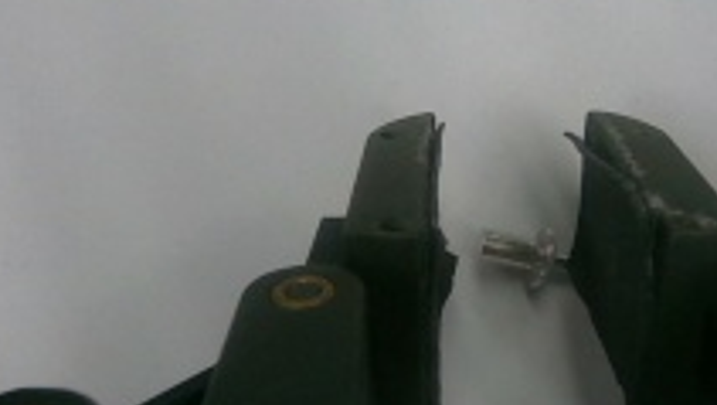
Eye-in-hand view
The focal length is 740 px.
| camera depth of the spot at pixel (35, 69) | 5.7 inches |
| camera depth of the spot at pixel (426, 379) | 3.2 inches |
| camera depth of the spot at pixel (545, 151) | 4.6 inches |
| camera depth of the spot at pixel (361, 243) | 3.2 inches |
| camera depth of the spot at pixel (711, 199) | 2.9 inches |
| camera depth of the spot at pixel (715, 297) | 2.8 inches |
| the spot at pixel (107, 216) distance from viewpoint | 5.4 inches |
